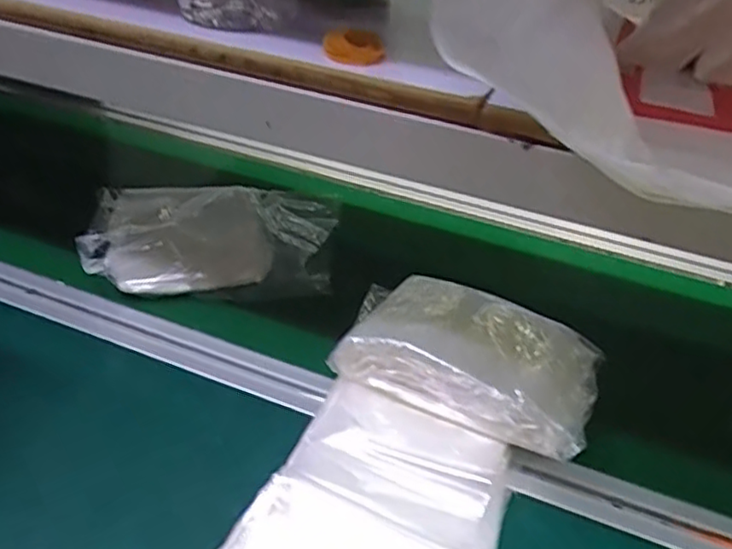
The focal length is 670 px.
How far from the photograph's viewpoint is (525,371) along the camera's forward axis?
1.536 ft

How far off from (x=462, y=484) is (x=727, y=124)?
254 mm

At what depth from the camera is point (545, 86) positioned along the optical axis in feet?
1.026

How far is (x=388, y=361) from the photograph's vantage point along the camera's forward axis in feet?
1.513

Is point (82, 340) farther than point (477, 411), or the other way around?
point (82, 340)

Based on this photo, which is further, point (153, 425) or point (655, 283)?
point (655, 283)

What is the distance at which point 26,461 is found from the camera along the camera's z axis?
0.427 meters

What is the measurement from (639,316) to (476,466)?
34.2 centimetres

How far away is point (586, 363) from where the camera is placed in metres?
0.508

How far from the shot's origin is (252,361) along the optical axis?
0.514 metres

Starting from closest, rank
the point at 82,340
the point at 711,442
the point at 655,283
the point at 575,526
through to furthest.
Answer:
1. the point at 575,526
2. the point at 82,340
3. the point at 655,283
4. the point at 711,442

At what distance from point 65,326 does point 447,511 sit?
0.332 meters

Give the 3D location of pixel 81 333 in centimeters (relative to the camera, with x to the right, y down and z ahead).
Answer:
(-22.4, 4.7, 52.5)

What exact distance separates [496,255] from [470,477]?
25.6 centimetres

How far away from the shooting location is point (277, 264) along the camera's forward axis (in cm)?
55.5

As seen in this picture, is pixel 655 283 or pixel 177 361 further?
pixel 655 283

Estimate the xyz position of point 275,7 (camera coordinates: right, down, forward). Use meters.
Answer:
(-0.056, -0.166, 0.415)

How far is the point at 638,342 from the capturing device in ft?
2.301

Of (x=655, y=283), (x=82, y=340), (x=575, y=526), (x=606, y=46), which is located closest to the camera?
(x=606, y=46)

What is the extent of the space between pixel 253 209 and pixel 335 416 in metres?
0.240

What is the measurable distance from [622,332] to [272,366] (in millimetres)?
382

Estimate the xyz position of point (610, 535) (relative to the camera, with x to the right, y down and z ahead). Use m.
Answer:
(0.151, 0.161, 0.412)

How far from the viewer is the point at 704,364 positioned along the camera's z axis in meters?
0.725
